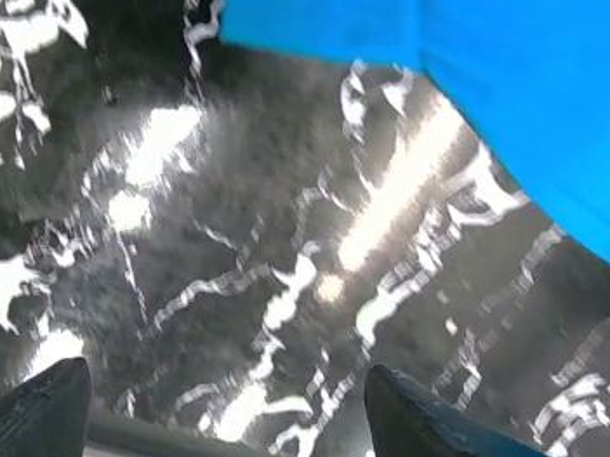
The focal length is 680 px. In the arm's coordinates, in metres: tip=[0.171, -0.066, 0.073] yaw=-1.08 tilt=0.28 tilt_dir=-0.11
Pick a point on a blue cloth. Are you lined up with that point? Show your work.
Blue cloth: at (595, 11)
Where the gripper would land: (195, 222)
Gap right in the image ≈ 0.104 m
Gap up in the image ≈ 0.061 m
Image right, in the arm's axes = (cos(yaw), sin(yaw)) = (cos(-1.08), sin(-1.08)) = (0.471, -0.882)
Image up, in the arm's axes = (-sin(yaw), cos(yaw)) = (0.882, 0.471)
Move = gap right × image right + gap up × image up = 0.104 × (0.471, -0.882) + 0.061 × (0.882, 0.471) = (0.103, -0.063) m
New position = tip + move = (0.171, -0.066) + (0.103, -0.063) = (0.274, -0.129) m
Length of the move = √(0.103² + (-0.063)²) = 0.121 m
Lined up (within 0.02 m)? 0.121 ≥ 0.02, so no
